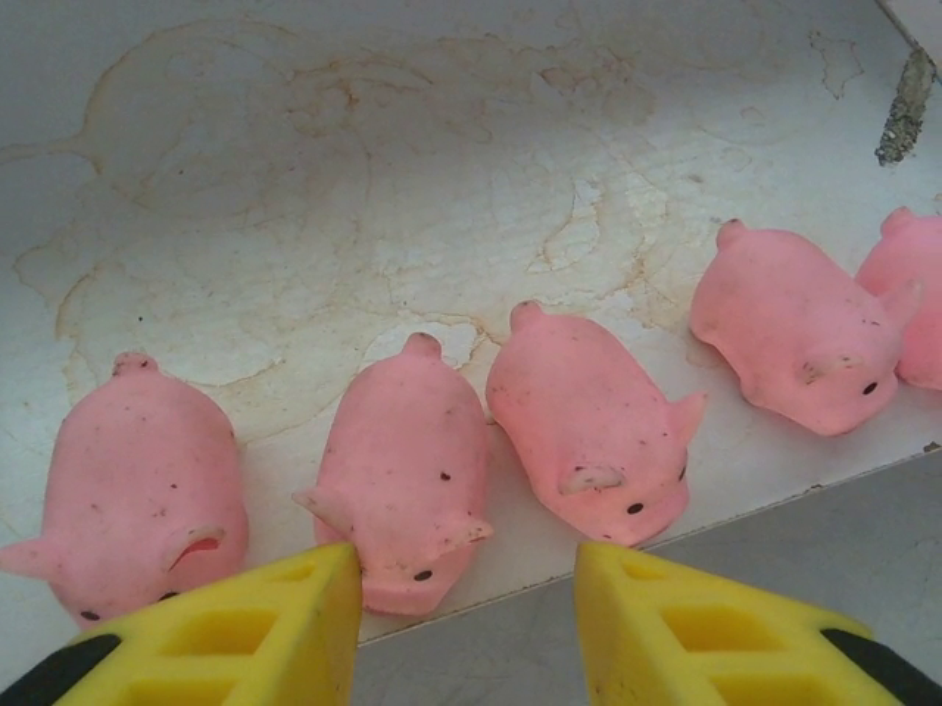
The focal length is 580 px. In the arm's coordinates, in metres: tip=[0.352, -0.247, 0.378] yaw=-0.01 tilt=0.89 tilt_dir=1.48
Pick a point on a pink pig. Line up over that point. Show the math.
Pink pig: at (398, 491)
Spot straight below the gripper: (464, 575)
Gap right in the picture ≈ -0.012 m
Gap up in the picture ≈ 0.012 m
Picture right, in the arm's axes = (cos(yaw), sin(yaw)) = (cos(-0.01), sin(-0.01)) = (1.000, -0.010)
Picture up, in the arm's axes = (-sin(yaw), cos(yaw)) = (0.010, 1.000)
Move = gap right * picture right + gap up * picture up = -0.012 * (1.000, -0.010) + 0.012 * (0.010, 1.000) = (-0.012, 0.012) m
New position = tip + move = (0.352, -0.247) + (-0.012, 0.012) = (0.340, -0.235) m
Length of the move = sqrt((-0.012)^2 + 0.012^2) = 0.017 m
Lined up already (within 0.02 m)? 0.017 < 0.02, so yes
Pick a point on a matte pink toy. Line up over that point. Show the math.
Matte pink toy: at (144, 522)
Spot straight below the gripper: (464, 575)
Gap right in the picture ≈ -0.052 m
Gap up in the picture ≈ 0.007 m
Picture right, in the arm's axes = (cos(yaw), sin(yaw)) = (cos(-0.01), sin(-0.01)) = (1.000, -0.010)
Picture up, in the arm's axes = (-sin(yaw), cos(yaw)) = (0.010, 1.000)
Move = gap right * picture right + gap up * picture up = -0.052 * (1.000, -0.010) + 0.007 * (0.010, 1.000) = (-0.052, 0.008) m
New position = tip + move = (0.352, -0.247) + (-0.052, 0.008) = (0.300, -0.239) m
Length of the move = sqrt((-0.052)^2 + 0.008^2) = 0.053 m
Lined up already (within 0.02 m)? 0.053 >= 0.02, so no
